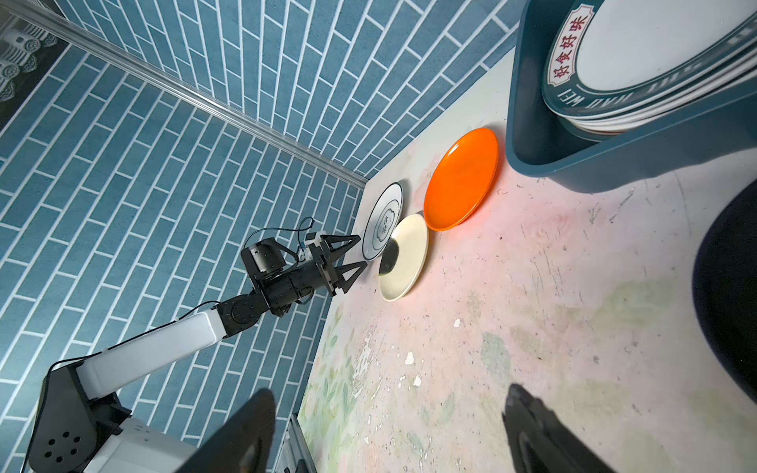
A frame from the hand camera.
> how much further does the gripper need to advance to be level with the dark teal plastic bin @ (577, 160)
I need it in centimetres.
11.6 centimetres
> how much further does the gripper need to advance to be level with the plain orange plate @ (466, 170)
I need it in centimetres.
34.4 centimetres
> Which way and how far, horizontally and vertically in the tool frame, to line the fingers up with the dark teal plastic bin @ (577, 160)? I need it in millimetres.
right: 127 millimetres; up: 57 millimetres
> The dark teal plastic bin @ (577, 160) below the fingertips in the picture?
no
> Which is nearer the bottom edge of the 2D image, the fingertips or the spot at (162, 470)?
the spot at (162, 470)
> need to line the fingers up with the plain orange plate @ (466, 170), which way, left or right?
right
